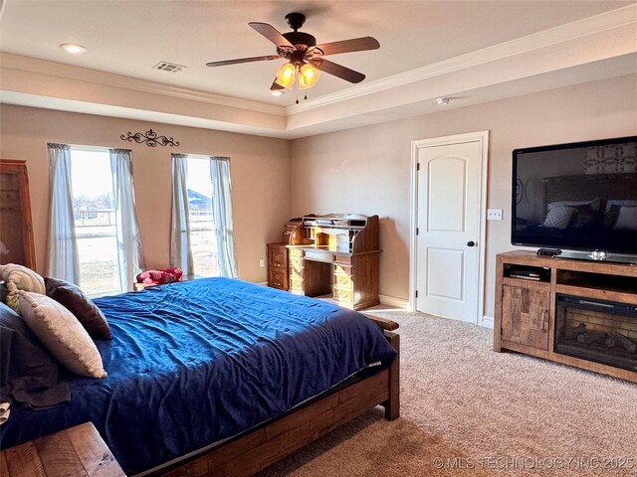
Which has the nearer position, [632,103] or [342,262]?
[632,103]

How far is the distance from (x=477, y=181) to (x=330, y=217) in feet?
6.78

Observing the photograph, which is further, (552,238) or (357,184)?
(357,184)

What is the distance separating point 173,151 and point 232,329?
143 inches

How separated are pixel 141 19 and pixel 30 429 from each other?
8.77 feet

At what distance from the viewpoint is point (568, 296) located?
312 cm

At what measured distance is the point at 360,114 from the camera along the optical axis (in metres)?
4.63

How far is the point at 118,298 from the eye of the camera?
2975 mm

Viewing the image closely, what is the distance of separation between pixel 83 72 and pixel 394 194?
3681 millimetres

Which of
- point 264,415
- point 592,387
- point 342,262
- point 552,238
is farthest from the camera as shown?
point 342,262

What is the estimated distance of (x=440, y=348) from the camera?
144 inches

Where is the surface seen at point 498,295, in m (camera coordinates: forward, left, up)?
(3.53, -1.65, -0.53)

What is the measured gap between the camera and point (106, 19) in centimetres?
276

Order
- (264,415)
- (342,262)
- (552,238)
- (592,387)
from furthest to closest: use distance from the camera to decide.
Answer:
(342,262) → (552,238) → (592,387) → (264,415)

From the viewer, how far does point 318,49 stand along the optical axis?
2533 millimetres

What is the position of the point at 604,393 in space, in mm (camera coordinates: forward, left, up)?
(2777, -2065, -1117)

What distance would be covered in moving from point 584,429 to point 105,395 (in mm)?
2667

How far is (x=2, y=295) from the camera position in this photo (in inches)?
79.0

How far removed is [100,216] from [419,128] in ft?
13.0

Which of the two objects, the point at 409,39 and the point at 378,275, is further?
the point at 378,275

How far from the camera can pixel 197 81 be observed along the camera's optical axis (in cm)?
423

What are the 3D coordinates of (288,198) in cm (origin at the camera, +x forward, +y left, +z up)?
(641, 51, 67)

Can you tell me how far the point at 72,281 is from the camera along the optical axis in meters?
4.30
